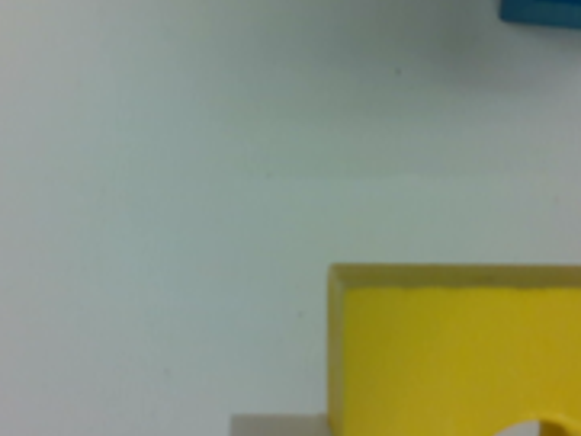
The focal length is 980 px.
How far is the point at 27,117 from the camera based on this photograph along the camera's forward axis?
0.775ft

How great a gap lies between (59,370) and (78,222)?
0.036 metres

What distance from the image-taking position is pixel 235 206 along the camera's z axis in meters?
0.240

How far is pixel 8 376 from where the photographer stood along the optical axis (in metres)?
0.241

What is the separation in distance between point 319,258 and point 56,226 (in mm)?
65

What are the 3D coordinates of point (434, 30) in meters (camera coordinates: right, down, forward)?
(0.035, -0.046, 0.239)

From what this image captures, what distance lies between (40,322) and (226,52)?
80mm

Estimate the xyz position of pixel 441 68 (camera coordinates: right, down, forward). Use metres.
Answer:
(0.037, -0.036, 0.239)

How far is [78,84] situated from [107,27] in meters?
0.016

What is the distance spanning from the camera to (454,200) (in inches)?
9.53

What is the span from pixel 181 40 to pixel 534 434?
0.425ft

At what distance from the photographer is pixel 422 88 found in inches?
9.43

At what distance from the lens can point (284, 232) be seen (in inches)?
9.49

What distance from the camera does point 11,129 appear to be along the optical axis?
236 millimetres

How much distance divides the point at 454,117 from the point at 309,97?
0.036 metres

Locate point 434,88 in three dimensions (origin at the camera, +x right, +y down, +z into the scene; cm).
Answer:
(3.5, -3.2, 24.0)

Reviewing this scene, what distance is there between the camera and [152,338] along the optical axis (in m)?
0.242

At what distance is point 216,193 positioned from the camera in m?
0.240
